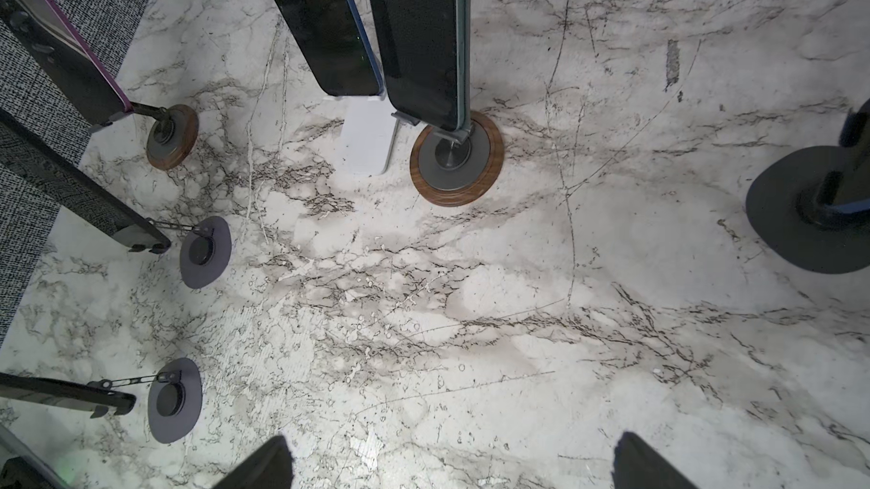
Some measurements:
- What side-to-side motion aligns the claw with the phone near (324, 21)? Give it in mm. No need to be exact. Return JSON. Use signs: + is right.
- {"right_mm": -96}
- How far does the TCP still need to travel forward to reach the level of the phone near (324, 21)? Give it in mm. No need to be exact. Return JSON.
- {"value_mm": 261}
